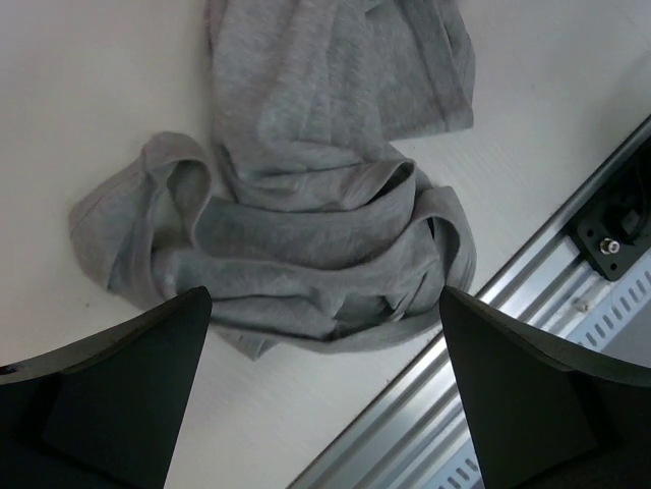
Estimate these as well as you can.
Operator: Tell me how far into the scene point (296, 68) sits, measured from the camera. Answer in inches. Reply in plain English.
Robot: Looks like 7.8 inches.
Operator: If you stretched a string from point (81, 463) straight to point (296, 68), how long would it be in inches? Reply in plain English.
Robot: approx 7.1 inches
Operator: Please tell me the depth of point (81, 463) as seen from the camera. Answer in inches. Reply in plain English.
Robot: Somewhere near 2.9 inches.
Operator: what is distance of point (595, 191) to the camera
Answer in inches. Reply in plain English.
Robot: That's 12.8 inches.
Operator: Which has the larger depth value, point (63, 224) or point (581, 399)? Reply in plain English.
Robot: Looks like point (63, 224).
